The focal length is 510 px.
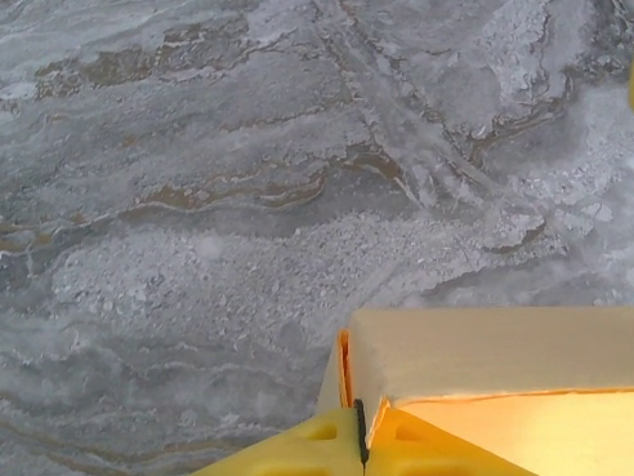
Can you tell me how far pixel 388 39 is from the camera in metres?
0.312

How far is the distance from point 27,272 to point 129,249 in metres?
0.041

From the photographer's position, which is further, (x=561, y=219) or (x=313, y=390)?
(x=561, y=219)

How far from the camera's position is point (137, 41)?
0.294 m

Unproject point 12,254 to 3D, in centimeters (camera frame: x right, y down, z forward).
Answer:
(-12.8, 0.7, 22.1)

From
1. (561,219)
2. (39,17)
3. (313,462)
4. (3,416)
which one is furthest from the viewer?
(39,17)

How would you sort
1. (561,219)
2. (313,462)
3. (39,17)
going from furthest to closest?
(39,17) > (561,219) > (313,462)

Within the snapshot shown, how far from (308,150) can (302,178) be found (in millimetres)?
19

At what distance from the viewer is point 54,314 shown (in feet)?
0.684

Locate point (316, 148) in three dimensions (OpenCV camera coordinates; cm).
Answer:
(0.0, -4.6, 26.3)

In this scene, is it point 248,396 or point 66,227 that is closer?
point 248,396

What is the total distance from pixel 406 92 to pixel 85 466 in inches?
9.34

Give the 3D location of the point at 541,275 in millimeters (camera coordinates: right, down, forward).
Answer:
(107, 18, 232)

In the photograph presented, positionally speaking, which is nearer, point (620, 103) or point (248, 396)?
point (248, 396)

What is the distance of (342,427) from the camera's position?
8.1 cm

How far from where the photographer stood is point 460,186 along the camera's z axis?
0.841ft

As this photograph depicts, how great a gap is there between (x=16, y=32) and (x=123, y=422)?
226mm

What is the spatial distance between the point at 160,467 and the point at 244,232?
0.334 feet

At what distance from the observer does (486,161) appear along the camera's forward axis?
26.6cm

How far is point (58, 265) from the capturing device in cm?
22.0

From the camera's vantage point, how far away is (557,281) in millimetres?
231

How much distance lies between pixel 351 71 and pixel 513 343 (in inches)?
9.43

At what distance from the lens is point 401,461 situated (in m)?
0.069
